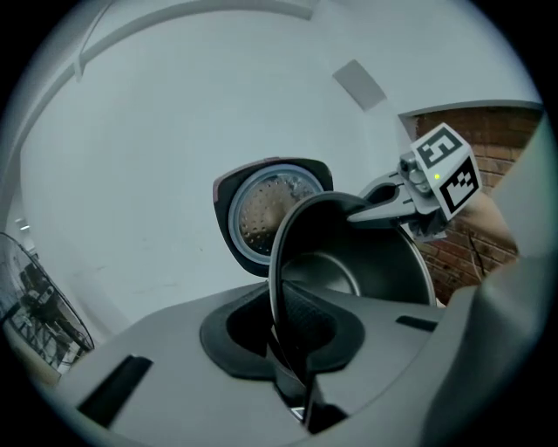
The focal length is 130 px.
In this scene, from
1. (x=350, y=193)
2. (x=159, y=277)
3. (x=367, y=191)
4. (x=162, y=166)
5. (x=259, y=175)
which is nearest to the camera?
(x=367, y=191)

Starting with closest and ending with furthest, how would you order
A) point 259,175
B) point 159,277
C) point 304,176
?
point 259,175
point 304,176
point 159,277

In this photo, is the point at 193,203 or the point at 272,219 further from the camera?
the point at 193,203

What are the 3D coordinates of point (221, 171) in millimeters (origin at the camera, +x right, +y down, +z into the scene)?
(-178, -153, 383)

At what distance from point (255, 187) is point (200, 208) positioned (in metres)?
0.254

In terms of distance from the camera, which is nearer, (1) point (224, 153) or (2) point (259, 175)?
(2) point (259, 175)

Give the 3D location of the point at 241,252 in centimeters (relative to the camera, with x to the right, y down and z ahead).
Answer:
(-7.7, 7.1, 27.5)

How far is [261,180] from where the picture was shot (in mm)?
242

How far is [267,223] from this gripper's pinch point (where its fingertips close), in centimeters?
18.1

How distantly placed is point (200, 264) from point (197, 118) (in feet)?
1.645

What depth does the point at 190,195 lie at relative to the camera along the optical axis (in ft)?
1.216

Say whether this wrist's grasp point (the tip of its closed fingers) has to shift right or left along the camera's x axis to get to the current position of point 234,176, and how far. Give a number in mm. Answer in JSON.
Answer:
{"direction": "left", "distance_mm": 81}

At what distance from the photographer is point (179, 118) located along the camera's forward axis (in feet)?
0.969

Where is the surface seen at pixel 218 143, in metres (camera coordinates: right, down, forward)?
(-0.186, -0.240, 0.359)

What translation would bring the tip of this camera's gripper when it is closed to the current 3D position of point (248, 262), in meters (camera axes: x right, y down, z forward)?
(-0.074, 0.042, 0.174)

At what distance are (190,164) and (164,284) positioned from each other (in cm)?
46.9

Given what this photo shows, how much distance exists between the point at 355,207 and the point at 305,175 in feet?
0.417

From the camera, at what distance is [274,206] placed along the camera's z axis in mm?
274

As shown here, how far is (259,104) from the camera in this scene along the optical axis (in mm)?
360

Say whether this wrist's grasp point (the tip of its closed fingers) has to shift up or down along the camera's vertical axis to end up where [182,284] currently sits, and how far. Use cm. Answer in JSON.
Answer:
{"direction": "down", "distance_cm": 20.0}

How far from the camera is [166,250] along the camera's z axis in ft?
1.246

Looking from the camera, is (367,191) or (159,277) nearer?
(367,191)

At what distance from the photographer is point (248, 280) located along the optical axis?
50.0 centimetres

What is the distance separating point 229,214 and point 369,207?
0.764 feet

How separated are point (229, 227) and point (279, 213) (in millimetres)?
108

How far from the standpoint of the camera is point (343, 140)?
487 mm

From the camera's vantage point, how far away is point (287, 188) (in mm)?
268
